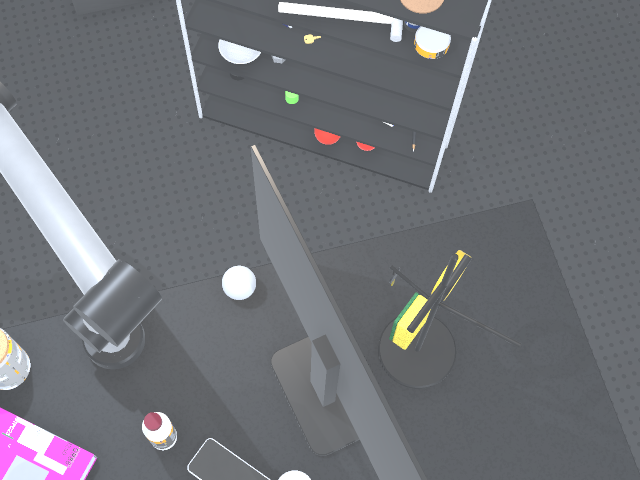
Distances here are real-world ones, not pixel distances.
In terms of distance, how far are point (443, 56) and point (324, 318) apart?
1003mm

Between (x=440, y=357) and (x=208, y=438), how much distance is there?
463mm

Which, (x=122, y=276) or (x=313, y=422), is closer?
(x=122, y=276)

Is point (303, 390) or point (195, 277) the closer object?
point (303, 390)

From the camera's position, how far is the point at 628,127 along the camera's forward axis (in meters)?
2.944

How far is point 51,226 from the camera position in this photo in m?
1.456

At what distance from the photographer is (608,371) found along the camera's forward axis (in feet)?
8.680

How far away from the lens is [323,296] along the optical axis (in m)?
1.432

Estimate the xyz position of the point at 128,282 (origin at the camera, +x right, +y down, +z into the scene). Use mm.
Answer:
(-275, 61, 1366)

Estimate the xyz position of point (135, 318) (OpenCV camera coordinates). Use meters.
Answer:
(-0.267, 0.114, 1.376)

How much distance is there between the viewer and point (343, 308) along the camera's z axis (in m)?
1.868

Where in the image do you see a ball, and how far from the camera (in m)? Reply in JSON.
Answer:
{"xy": [239, 282], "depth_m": 1.816}

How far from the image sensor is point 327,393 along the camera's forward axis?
169.2 cm

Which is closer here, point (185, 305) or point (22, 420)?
point (22, 420)

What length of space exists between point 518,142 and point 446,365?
128.2cm

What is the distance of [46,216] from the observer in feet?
4.811

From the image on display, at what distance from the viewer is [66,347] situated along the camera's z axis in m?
1.827

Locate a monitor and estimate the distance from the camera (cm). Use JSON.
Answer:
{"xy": [328, 353], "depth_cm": 154.3}

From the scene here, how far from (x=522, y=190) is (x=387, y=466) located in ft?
4.942
